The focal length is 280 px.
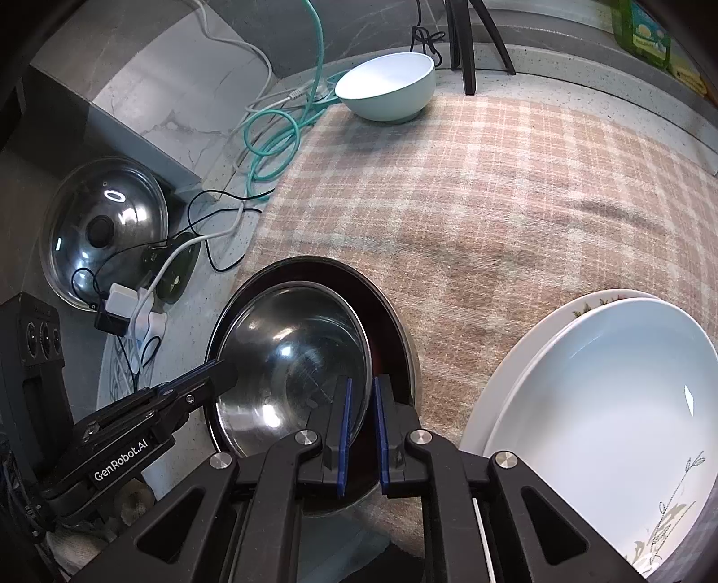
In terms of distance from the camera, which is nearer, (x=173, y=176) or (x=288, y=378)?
(x=288, y=378)

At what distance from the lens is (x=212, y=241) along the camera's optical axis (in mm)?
386

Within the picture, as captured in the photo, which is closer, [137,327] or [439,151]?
[439,151]

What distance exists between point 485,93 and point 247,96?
1.422 feet

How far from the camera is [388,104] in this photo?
0.21 meters

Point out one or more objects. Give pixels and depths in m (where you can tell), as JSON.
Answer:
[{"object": "mint bowl", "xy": [390, 85], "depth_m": 0.198}, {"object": "glass pot lid", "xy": [105, 228]}, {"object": "larger dark-lined metal bowl", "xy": [390, 323], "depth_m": 0.123}, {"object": "shiny steel bowl", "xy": [287, 354], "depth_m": 0.172}]

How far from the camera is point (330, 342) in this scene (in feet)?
0.52

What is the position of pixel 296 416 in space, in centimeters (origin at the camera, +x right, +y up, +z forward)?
(-4.1, -6.7, 16.5)

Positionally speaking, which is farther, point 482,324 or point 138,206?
point 138,206

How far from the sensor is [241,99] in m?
0.38

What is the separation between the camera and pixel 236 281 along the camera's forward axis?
10.88 inches

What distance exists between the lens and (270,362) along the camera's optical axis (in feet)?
0.57

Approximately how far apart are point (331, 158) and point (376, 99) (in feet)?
0.29

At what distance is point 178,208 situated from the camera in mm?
466

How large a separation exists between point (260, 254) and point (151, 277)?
33.2cm

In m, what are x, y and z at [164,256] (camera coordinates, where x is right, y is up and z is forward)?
(-0.364, 0.102, 0.414)

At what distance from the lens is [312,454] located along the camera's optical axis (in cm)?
7.3

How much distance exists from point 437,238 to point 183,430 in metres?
0.40
